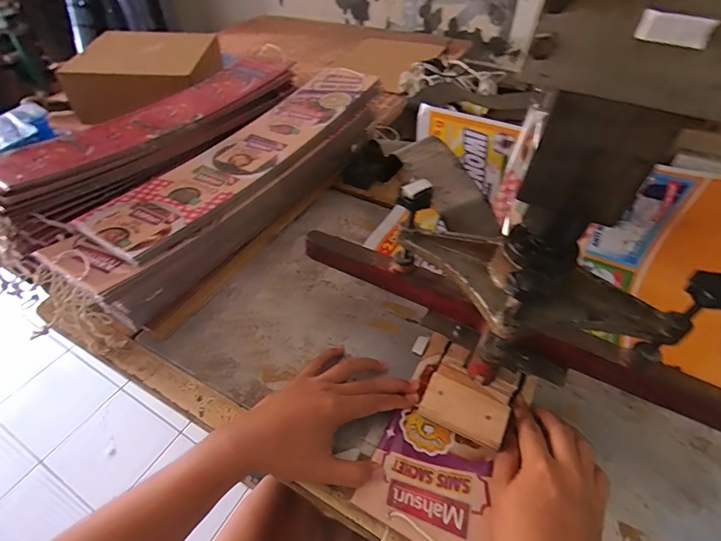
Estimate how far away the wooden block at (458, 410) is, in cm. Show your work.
Endpoints: (423, 392), (505, 432)
True span ~ 9.0 cm
Span in pixels = sqrt((505 - 423)**2 + (432 - 392)**2) = 91 px
Focal length ~ 390 px
Distance from the camera = focal length * true span / span in pixels = 390 * 9.0 / 91 = 38.6 cm
